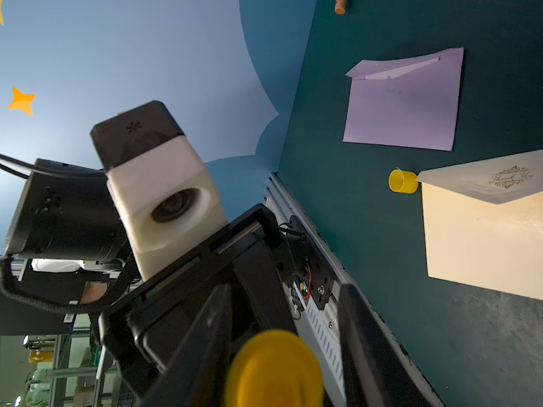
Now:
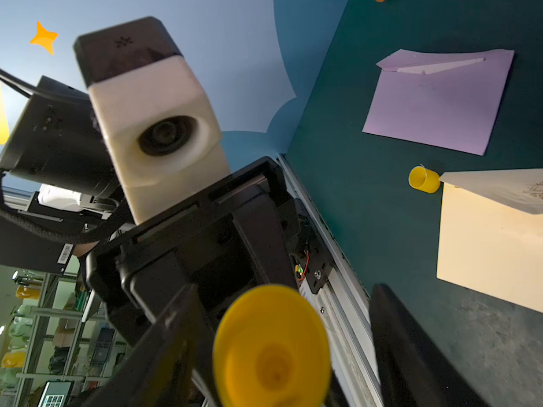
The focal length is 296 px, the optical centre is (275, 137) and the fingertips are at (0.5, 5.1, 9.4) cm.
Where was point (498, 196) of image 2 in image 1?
[467, 189]
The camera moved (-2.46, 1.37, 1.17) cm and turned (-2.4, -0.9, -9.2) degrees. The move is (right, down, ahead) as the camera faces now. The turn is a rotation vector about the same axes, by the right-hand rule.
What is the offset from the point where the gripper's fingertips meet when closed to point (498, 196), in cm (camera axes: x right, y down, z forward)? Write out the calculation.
In image 1: (467, 189)
Lens distortion: small
With the camera's turn undone = (467, 189) rotated by (2.4, 0.9, 9.2) degrees = (462, 207)
Shift in x = 462 - 498 = -36 px
Pixels from centre = 462 - 275 = 187 px
Depth = (focal length * move right - pixels from centre * move ahead) / shift = (296 * (-2.46) - 187 * 1.17) / (-36) = (-728.16 - 218.79) / (-36) = -946.95 / (-36) = 26.3 cm
Right of the camera: about 19.8 cm
Down from the camera: about 4.9 cm
From the fingertips = (right, down, depth) - fingertips = (19.8, 4.9, 26.3) - (0.5, 5.1, 9.4) = (19.3, -0.2, 16.9) cm
If I closed now, would that point be between the fingertips? no
